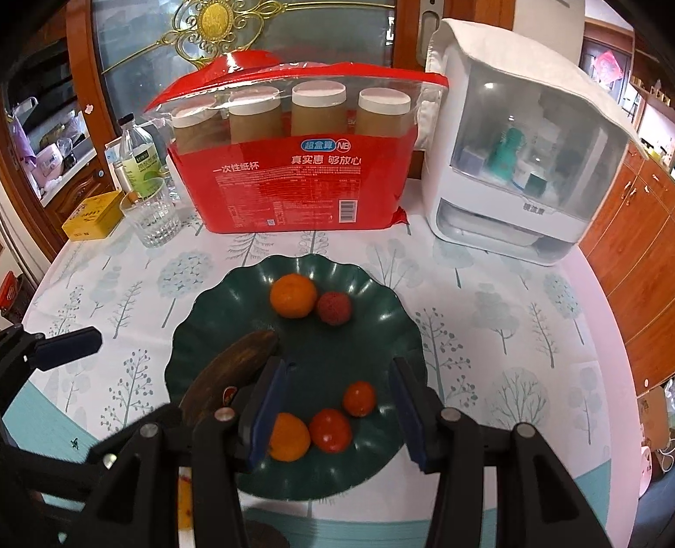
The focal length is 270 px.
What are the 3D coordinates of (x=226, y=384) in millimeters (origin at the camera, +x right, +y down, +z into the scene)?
(-91, 89, 190)

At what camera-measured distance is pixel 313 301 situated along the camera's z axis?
0.252 meters

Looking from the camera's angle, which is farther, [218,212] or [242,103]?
[218,212]

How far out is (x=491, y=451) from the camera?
0.059 m

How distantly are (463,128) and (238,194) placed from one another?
0.266 metres

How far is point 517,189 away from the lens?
0.249 m

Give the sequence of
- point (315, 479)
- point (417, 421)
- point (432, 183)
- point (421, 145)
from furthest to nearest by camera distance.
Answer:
point (421, 145)
point (432, 183)
point (315, 479)
point (417, 421)

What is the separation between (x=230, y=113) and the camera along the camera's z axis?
0.222m

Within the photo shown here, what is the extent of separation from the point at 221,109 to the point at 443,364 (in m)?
0.350

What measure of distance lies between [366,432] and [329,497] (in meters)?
0.067

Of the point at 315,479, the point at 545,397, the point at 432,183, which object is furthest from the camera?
the point at 432,183

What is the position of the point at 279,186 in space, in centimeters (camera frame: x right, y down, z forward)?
(-6.6, -10.2, 29.0)

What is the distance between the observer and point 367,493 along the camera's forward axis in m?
0.163

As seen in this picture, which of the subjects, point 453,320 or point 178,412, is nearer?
point 178,412

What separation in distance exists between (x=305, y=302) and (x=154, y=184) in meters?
0.399

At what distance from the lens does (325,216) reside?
0.337 m

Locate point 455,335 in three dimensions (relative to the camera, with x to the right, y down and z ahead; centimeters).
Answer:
(12.7, 6.4, 26.0)

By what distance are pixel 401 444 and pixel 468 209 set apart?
0.260 metres

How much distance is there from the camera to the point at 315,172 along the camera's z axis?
0.277 meters

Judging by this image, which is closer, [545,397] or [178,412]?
[178,412]

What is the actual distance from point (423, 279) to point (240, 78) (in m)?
0.306

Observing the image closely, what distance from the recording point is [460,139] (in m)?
0.237

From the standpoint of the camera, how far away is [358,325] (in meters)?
0.257
